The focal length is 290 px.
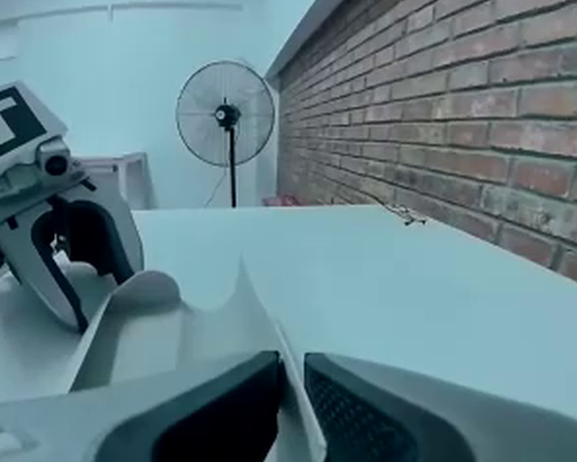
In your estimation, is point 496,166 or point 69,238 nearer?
point 69,238

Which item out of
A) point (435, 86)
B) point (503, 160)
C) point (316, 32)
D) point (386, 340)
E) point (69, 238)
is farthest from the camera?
point (316, 32)

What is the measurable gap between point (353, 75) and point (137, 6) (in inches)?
92.81

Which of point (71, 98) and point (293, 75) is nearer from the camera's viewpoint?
point (293, 75)

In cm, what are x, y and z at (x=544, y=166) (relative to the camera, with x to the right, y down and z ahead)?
(39.5, -9.6, 35.6)

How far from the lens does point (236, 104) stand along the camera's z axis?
2157 mm

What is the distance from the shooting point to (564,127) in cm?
31.2

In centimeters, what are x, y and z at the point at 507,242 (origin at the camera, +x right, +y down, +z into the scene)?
(38.4, 2.4, 44.1)

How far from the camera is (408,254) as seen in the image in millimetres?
322

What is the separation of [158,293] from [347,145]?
1.018 m

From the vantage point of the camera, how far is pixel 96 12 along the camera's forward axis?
1.988m

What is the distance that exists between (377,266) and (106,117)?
2885mm

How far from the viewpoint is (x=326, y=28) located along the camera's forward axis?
120.5 cm

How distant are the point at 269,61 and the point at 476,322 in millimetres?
2193

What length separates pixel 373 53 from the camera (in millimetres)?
843

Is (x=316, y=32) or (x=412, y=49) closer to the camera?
(x=412, y=49)

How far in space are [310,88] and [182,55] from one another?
4.942 feet

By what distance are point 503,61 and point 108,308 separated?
64.8 centimetres

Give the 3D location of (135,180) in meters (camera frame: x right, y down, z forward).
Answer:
(-1.350, -0.435, 2.413)

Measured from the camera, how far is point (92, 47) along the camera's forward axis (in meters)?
2.096

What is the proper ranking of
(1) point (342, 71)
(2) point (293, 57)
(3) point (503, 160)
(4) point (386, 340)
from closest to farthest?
(4) point (386, 340) → (3) point (503, 160) → (1) point (342, 71) → (2) point (293, 57)

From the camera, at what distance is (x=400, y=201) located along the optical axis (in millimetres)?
778

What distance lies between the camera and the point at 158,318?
7.51 inches
